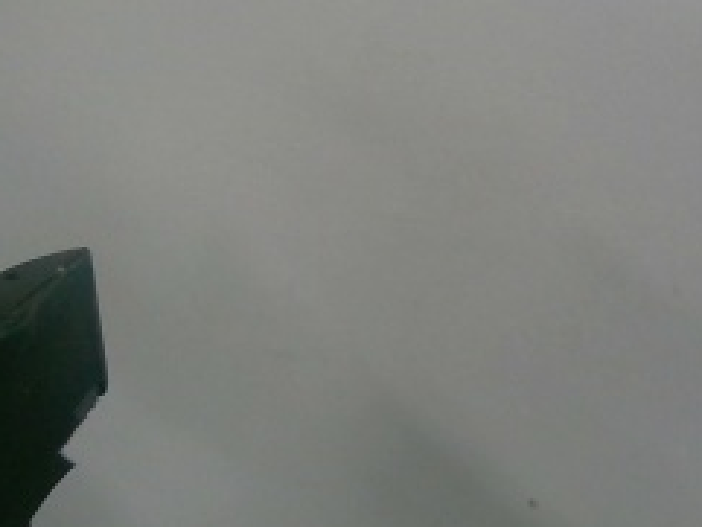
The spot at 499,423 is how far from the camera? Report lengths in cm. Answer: roughly 16.1 centimetres
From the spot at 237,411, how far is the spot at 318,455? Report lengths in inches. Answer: roughly 0.9 inches
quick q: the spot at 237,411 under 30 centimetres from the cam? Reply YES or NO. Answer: YES
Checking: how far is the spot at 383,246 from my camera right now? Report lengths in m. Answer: roughly 0.185 metres
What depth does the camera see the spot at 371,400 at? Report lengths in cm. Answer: roughly 16.4 centimetres
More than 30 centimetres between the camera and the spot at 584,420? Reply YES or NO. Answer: NO
